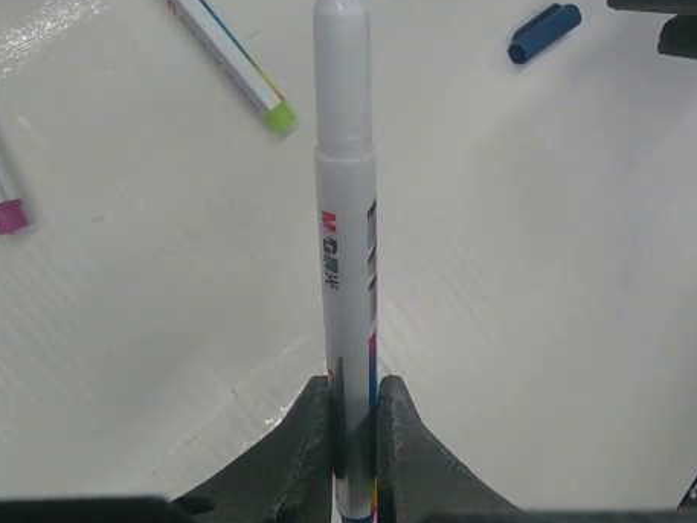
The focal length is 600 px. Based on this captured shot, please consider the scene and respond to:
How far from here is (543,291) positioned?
10.52 inches

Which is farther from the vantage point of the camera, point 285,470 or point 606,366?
point 606,366

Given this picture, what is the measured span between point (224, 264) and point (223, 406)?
0.048m

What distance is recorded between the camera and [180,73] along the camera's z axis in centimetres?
20.2

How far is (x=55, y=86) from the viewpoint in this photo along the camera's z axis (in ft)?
0.609

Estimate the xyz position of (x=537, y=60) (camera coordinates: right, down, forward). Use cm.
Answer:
(8.8, -9.3, 27.2)

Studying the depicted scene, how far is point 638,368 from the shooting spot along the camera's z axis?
29.4 centimetres

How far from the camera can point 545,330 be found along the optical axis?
26.7 cm

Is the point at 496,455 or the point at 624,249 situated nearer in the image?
the point at 496,455

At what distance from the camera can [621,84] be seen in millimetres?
298

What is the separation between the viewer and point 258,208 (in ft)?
0.692

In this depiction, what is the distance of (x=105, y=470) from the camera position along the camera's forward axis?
18.5 cm

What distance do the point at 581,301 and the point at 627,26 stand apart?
0.146 m

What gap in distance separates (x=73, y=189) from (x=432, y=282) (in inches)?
5.23

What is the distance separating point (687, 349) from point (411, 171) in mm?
197

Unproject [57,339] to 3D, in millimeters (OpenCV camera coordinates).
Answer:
(-87, 23, 182)

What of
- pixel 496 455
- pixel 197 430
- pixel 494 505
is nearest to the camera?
pixel 494 505
